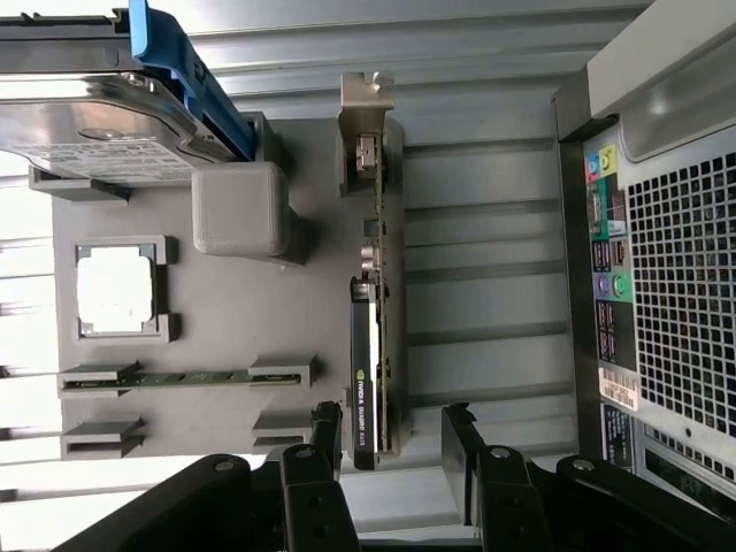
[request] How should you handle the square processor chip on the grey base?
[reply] Hold it gently by its edges and avoid touching the contacts underneath.
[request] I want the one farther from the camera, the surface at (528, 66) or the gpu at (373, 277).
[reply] the surface at (528, 66)
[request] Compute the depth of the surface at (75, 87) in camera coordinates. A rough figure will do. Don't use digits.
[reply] one hundred thirty-six millimetres
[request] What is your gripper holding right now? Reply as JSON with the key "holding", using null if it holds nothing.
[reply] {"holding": null}
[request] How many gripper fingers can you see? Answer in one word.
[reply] Two
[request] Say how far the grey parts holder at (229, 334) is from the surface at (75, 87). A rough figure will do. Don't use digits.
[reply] one hundred seventy-three millimetres
